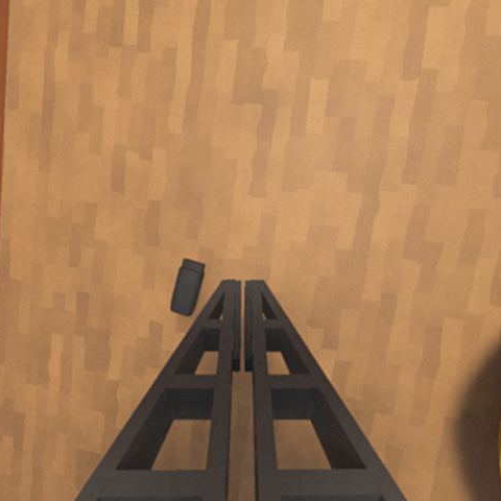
Does the hand's line of travel pass the point at (287, 205) at a distance of 20mm or less? (Y/N)
=> N
Does the hand's line of travel pass the plug @ (187, 287) at a distance of 50mm or less? (Y/N)
=> N
how much further does the gripper need to advance to be level with the plug @ (187, 287)
In millimeters, please. A rough figure will do. Digits only.
=> 69
